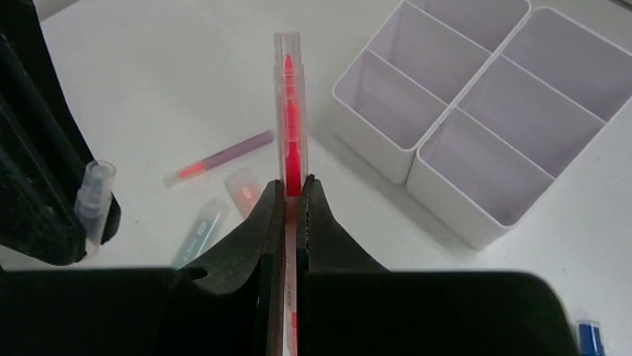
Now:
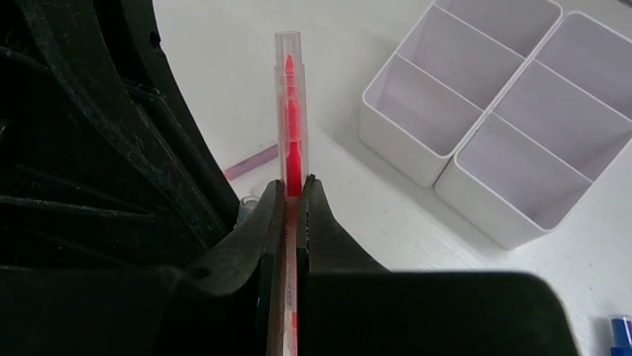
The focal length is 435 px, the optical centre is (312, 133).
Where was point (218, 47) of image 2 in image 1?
[208, 45]
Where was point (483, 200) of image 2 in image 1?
[446, 195]
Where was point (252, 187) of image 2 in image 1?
[226, 178]
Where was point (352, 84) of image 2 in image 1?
[334, 81]
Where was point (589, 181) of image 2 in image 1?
[551, 178]
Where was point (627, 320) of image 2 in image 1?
[594, 326]
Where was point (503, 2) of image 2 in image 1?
out of view
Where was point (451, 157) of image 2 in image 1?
[414, 151]
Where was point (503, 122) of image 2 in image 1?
[467, 117]
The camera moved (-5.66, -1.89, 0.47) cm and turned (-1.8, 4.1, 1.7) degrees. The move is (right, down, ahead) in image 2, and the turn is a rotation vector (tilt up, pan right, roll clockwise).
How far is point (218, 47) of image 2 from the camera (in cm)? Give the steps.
In image 1: (208, 45)
Lens distortion: small
Corrected for the turn = (208, 45) rotated by (1.8, -4.1, -1.7) degrees = (171, 32)
Disparity in x = 171 - 218 = -47 px
Pixels from centre = 171 - 312 = -141 px
Depth = (focal length * move right - pixels from centre * move ahead) / disparity = (435 * (-5.66) - (-141) * 0.47) / (-47) = (-2462.1 - (-66.27)) / (-47) = -2395.83 / (-47) = 51.0 cm
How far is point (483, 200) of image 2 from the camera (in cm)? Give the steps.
In image 1: (446, 195)
Lens distortion: small
Corrected for the turn = (446, 195) rotated by (1.8, -4.1, -1.7) degrees = (414, 177)
Disparity in x = 414 - 483 = -69 px
Pixels from centre = 414 - 312 = 102 px
Depth = (focal length * move right - pixels from centre * move ahead) / disparity = (435 * (-5.66) - 102 * 0.47) / (-69) = (-2462.1 - 47.94) / (-69) = -2510.04 / (-69) = 36.4 cm
